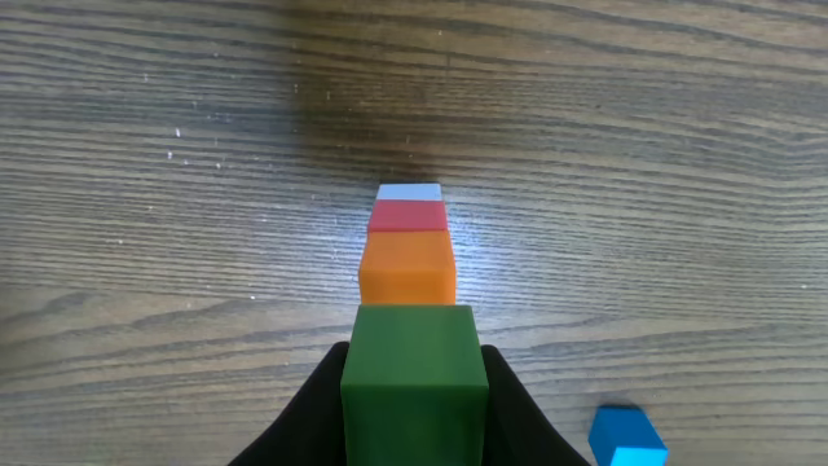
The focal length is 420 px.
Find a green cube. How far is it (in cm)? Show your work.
Pixel: (415, 386)
Edge pixels: (340, 385), (487, 385)
Apparent span = 487 − 340 = 147 px
True span ≈ 2.5 cm
Depth = focal length × true span ÷ apparent span = 420 × 2.5 ÷ 147 = 7.1 cm
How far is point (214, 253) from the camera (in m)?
0.20
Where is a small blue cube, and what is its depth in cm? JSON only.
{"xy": [625, 440], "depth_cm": 21.0}
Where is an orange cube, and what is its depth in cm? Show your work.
Pixel: (406, 267)
Edge pixels: (360, 267), (454, 267)
Apparent span = 454 − 360 = 94 px
True span ≈ 2.5 cm
Depth = focal length × true span ÷ apparent span = 420 × 2.5 ÷ 94 = 11.2 cm
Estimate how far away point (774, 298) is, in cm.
20.0
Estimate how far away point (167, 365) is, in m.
0.22
